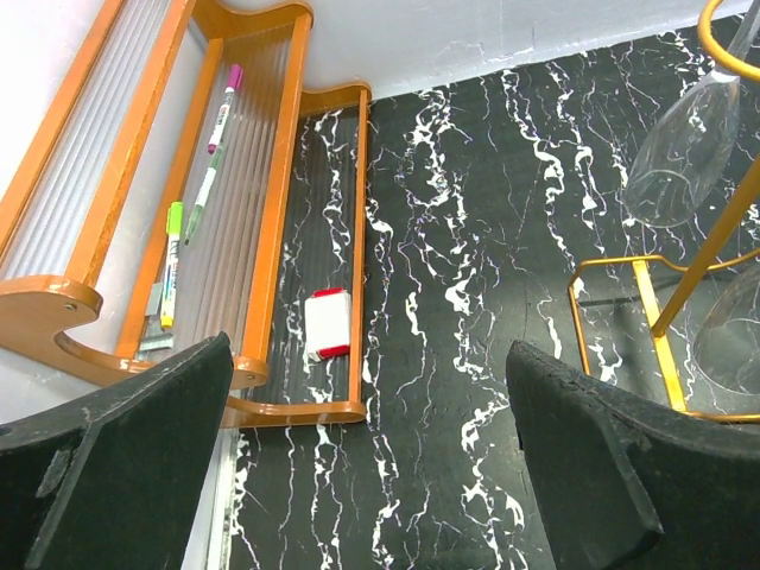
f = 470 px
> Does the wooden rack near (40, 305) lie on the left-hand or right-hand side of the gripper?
left
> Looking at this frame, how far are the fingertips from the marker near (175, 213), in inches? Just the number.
14.9
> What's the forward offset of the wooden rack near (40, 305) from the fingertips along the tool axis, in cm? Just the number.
7.5
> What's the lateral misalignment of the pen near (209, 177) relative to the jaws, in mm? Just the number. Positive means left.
+167
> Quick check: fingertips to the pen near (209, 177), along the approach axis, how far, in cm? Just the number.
31.1
